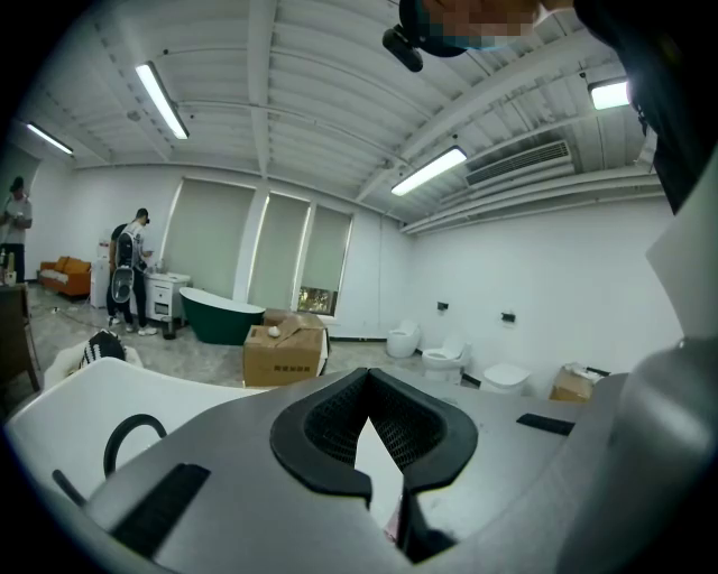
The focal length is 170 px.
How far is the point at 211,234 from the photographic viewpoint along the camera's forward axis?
7.151ft

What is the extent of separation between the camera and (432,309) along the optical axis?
2.998 meters

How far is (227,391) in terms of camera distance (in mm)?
561

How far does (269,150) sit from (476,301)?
377.8cm

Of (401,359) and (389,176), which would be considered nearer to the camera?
(389,176)

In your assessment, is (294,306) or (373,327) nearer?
(294,306)

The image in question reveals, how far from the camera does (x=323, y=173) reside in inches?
94.39

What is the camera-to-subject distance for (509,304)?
5.940 feet

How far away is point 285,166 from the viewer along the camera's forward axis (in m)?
2.258

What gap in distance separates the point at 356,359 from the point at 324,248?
6.507 ft

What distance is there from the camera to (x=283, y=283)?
275.5 centimetres

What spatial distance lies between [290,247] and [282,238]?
208 mm

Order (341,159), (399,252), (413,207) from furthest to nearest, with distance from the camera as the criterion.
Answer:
(399,252), (413,207), (341,159)

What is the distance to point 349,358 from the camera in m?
2.452

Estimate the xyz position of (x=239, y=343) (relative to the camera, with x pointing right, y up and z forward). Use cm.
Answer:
(-167.3, -77.5, 194.3)

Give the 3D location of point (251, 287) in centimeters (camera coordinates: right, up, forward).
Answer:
(-185.8, -1.4, 254.6)

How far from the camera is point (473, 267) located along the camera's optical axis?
239.4 cm

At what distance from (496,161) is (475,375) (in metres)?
2.752

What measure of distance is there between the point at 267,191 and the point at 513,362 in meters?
4.475

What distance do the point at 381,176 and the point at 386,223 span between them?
1.400m

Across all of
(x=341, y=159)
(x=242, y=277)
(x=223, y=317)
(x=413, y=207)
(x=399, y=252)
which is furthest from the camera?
(x=399, y=252)

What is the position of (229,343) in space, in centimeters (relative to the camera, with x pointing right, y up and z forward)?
(-179.3, -76.7, 187.3)

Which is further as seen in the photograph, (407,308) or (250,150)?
(407,308)
